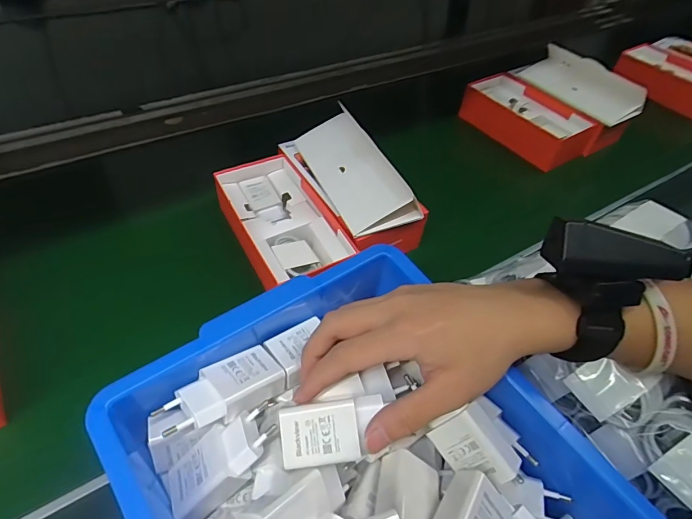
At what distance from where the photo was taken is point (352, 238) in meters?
0.424

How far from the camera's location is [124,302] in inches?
27.97

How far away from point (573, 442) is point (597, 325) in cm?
7.5

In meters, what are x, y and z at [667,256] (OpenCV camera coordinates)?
(0.179, -0.002, 0.240)

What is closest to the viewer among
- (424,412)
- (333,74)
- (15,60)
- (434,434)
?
(424,412)

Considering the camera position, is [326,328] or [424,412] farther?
[326,328]

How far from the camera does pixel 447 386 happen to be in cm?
25.1

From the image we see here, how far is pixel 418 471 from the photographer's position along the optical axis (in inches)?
10.68

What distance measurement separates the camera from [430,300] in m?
0.269

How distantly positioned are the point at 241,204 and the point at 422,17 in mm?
1236

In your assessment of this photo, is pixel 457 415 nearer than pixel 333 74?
Yes

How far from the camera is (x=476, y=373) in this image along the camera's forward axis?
0.837ft

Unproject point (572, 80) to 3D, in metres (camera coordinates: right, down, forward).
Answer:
(0.342, -0.270, 0.649)

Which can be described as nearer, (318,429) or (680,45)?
(318,429)

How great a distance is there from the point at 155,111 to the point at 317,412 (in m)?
0.557

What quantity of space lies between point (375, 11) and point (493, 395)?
1.446 m

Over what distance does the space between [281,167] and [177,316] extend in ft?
1.164

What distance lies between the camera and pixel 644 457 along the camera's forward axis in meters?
0.286

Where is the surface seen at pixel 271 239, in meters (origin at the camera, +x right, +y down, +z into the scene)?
(-0.077, -0.021, 0.441)

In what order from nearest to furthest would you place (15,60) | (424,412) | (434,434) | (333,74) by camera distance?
(424,412)
(434,434)
(333,74)
(15,60)

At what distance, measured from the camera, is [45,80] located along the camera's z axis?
109.2 centimetres

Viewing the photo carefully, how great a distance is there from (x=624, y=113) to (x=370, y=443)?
1.986 feet

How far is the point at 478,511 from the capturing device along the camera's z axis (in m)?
0.240
